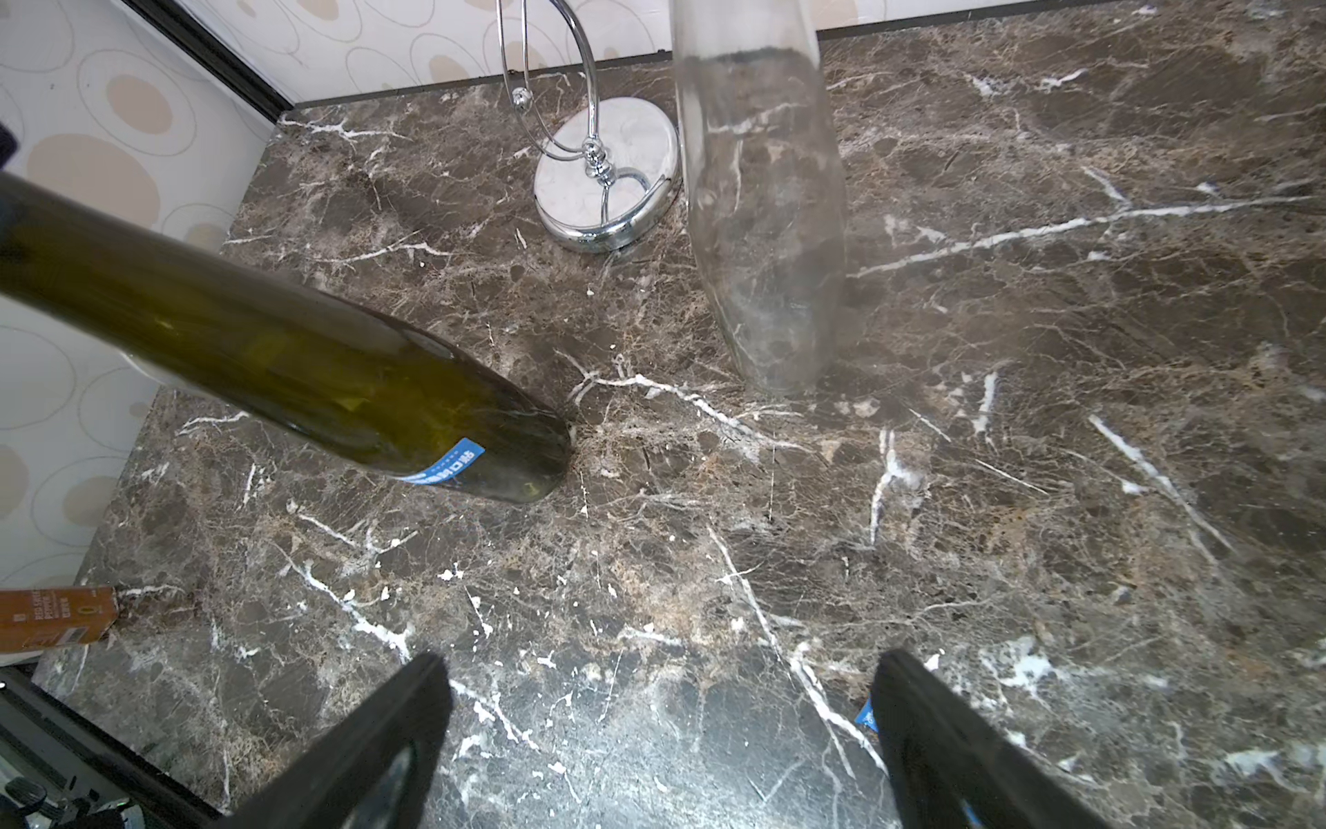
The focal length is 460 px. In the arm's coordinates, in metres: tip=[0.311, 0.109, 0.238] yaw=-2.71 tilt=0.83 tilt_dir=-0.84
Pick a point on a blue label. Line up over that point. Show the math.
Blue label: at (467, 450)
Spot straight below the gripper: (769, 610)
Error right in the image: about -0.152 m
Error up in the image: about 0.080 m
Image right, in the arm's axes = (cos(yaw), sin(yaw)) = (cos(-2.71), sin(-2.71)) = (-0.908, -0.418)
Image up, in the arm's axes = (-sin(yaw), cos(yaw)) = (0.418, -0.908)
Move = error right * image right + error up * image up = -0.152 * (-0.908, -0.418) + 0.080 * (0.418, -0.908) = (0.171, -0.009) m
New position = tip + move = (0.311, 0.109) + (0.171, -0.009) = (0.482, 0.100) m
Length of the move = sqrt(0.171^2 + (-0.009)^2) = 0.171 m
Already lined up (within 0.02 m)? 0.171 >= 0.02, so no
